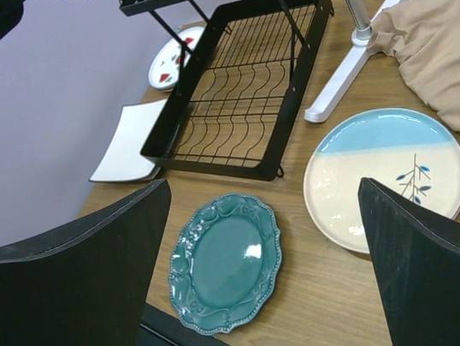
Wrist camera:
Side of the round cream-and-blue plate at (402, 148) with respect to the end effector: left or right?
right
how much further forward from fingertips to the round cream-and-blue plate at (402, 148)
Give it in cm.
19.9
